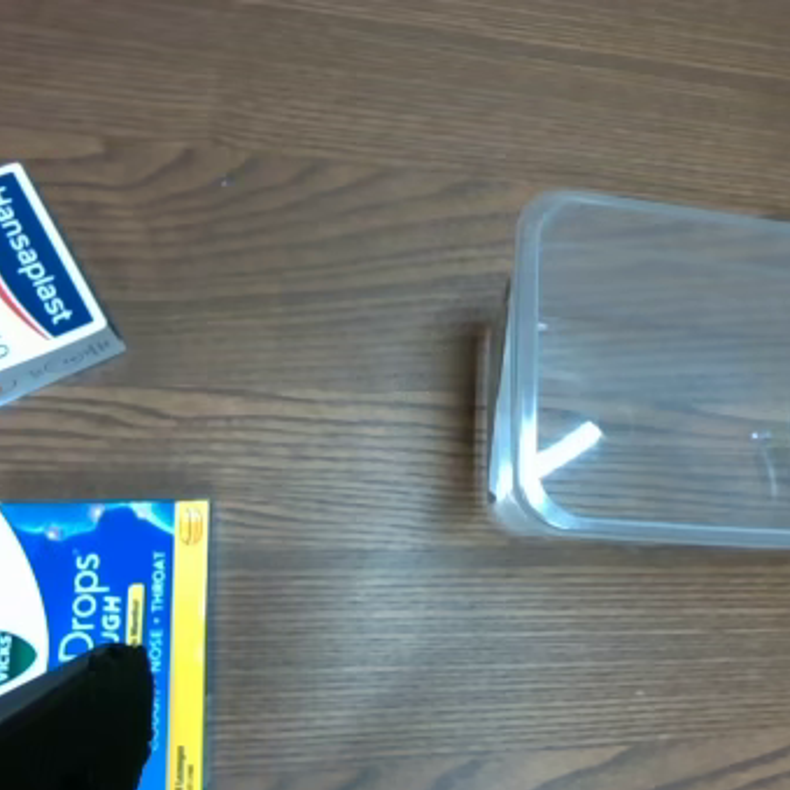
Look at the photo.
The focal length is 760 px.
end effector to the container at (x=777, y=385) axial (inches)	12.1
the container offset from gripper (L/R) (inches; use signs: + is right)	5.8
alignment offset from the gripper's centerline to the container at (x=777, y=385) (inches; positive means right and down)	[5.8, 3.6]
